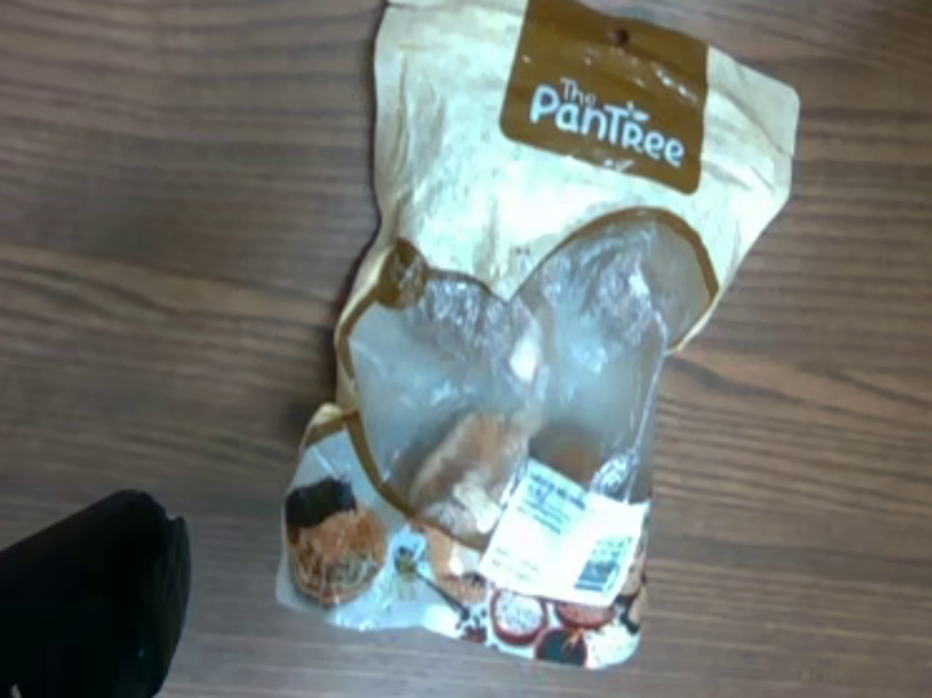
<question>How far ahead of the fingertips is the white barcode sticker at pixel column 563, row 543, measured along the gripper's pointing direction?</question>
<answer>Estimated 0.127 m.</answer>
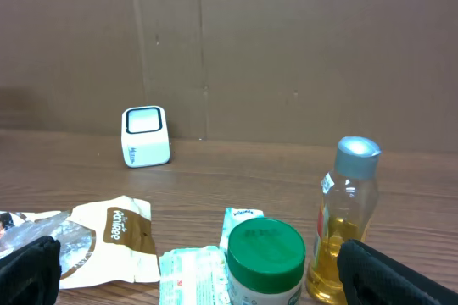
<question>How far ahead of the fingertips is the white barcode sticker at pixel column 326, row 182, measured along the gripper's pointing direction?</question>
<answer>Estimated 0.133 m.</answer>
